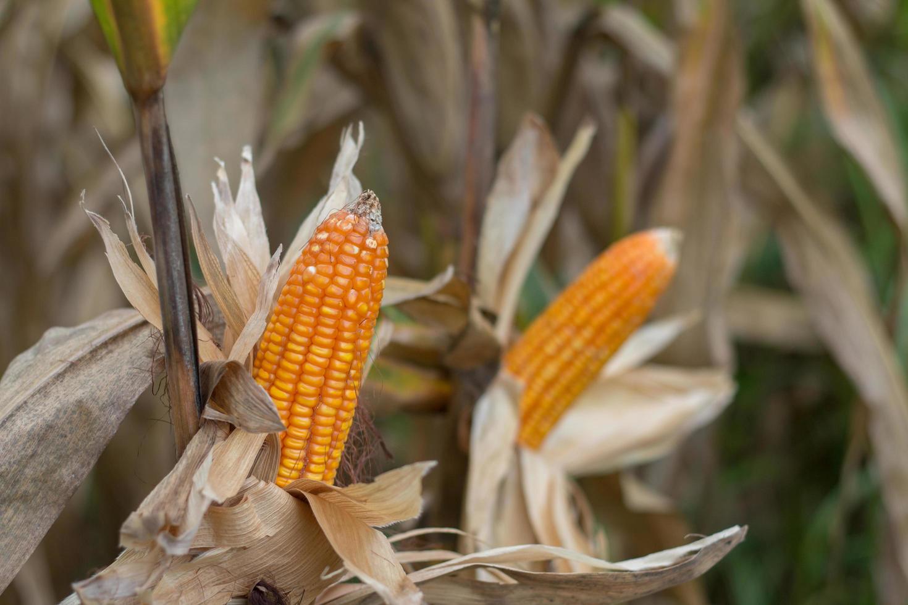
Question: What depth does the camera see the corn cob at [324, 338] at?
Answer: ~50.1 centimeters.

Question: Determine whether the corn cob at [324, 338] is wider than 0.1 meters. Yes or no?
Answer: No.

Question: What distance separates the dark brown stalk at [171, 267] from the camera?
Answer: ~46.0 centimeters.

